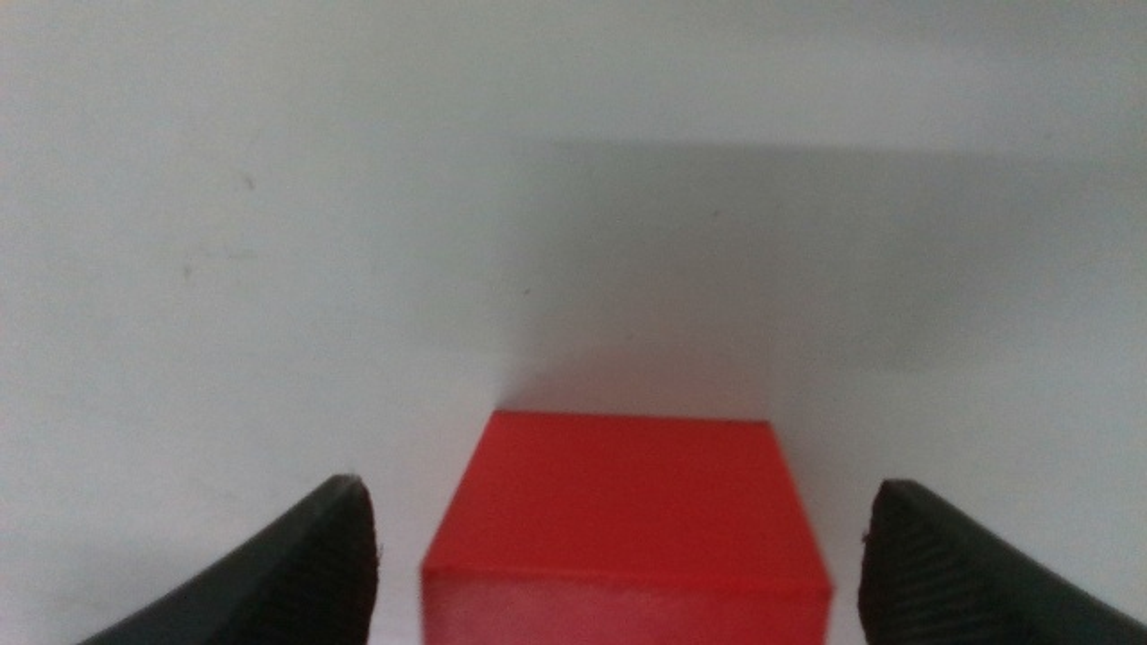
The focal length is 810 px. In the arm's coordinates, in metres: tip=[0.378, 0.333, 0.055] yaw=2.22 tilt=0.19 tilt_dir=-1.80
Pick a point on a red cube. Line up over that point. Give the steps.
Red cube: pixel (626, 527)
Spot straight below the gripper: (619, 536)
Error right in the picture ≈ 0.001 m
Error up in the picture ≈ 0.002 m
Picture right, in the arm's axes = (cos(yaw), sin(yaw)) = (cos(2.22), sin(2.22)) = (-0.605, 0.797)
Picture up, in the arm's axes = (-sin(yaw), cos(yaw)) = (-0.797, -0.605)
Move = error right × picture right + error up × picture up = 0.001 × (-0.605, 0.797) + 0.002 × (-0.797, -0.605) = (-0.002, 0.000) m
Goal = tip + move = (0.378, 0.333) + (-0.002, 0.000) = (0.376, 0.333) m
Distance to move = √((-0.002)² + 0.000²) = 0.002 m
Already lined up (within 0.02 m)? 0.002 < 0.02, so yes
